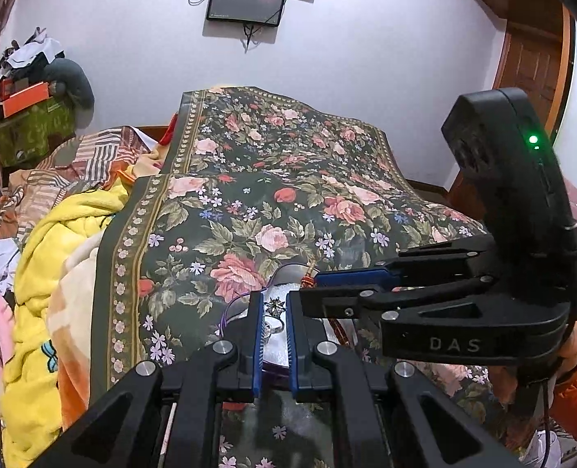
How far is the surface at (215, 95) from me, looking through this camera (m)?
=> 0.62 m
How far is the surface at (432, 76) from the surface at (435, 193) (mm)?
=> 1157 mm
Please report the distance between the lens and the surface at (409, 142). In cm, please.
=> 177 cm
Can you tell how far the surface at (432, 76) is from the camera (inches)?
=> 54 in
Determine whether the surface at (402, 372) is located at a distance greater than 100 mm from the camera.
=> No
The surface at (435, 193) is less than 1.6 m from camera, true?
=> No
